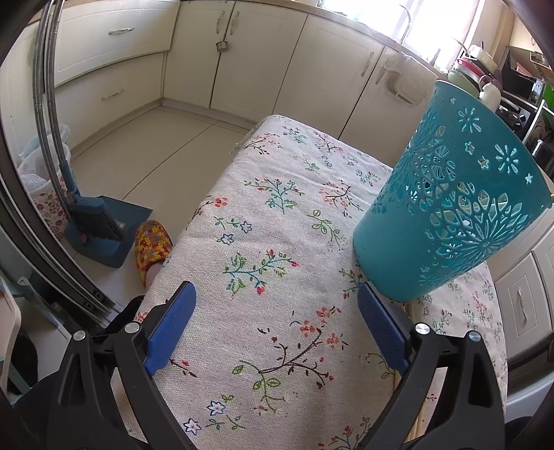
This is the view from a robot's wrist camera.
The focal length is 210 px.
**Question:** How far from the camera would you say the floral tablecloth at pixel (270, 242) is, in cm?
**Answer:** approximately 15.9 centimetres

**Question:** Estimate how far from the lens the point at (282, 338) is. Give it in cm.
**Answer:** approximately 11.6 centimetres

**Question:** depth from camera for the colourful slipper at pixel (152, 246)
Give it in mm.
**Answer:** approximately 459 millimetres

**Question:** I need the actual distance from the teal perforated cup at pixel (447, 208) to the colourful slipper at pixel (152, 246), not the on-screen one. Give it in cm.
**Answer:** approximately 54.7 centimetres

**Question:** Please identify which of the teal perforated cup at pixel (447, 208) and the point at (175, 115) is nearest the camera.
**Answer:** the teal perforated cup at pixel (447, 208)

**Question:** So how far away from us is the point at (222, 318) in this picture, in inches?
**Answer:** approximately 4.4 inches

